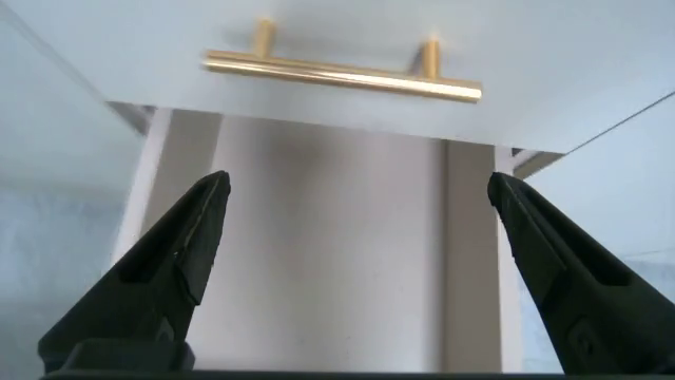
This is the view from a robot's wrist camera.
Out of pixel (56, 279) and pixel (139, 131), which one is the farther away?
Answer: pixel (56, 279)
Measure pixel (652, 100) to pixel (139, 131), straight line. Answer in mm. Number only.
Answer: 440
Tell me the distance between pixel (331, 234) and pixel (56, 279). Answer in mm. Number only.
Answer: 740
